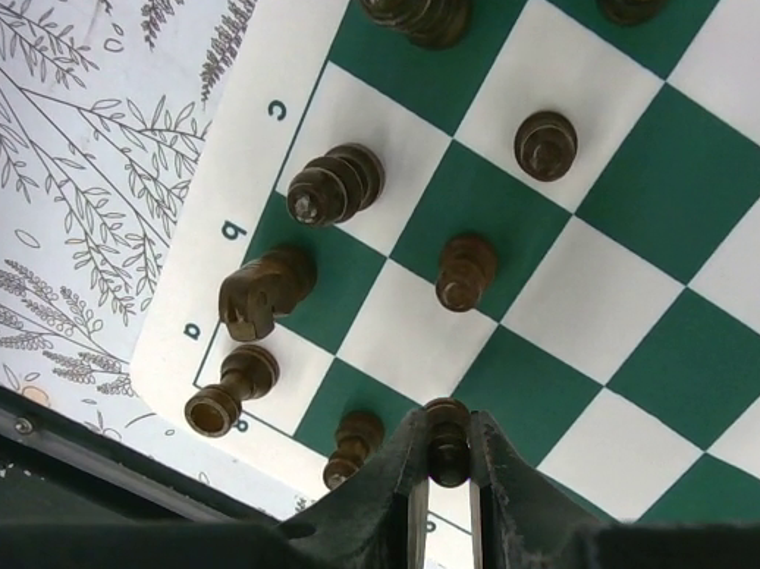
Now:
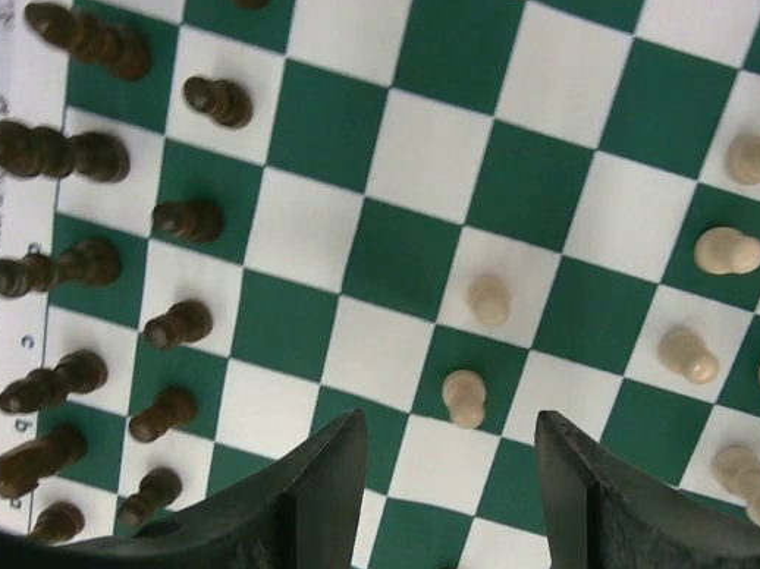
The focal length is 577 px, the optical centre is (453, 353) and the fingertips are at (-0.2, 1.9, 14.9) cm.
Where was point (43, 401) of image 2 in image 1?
[342, 210]
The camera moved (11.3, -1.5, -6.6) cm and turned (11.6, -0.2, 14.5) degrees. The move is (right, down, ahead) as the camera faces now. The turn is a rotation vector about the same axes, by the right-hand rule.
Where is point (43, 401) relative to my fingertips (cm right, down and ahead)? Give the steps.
Match in image 1: (342, 210)
Lens distortion: small
Without the rotation = (342, 210) rotated by (-11.6, 0.2, -14.5) degrees = (330, 359)
Parallax in x = 330 - 43 = 287 px
Pixels from centre = 330 - 453 = -123 px
Depth = (focal length × move right - pixels from centre × move ahead) / parallax = (577 × 11.3 - (-123) × (-6.6)) / 287 = (6520.1 - 811.8) / 287 = 5708.3 / 287 = 19.9 cm
Right of the camera ≈ -14.4 cm
Down from the camera ≈ 1.7 cm
From the fingertips = (right, down, depth) - fingertips = (-14.4, 1.7, 19.9) - (-0.2, 1.9, 14.9) = (-14.2, -0.2, 5.0) cm
Is that point where the fingertips would close? no
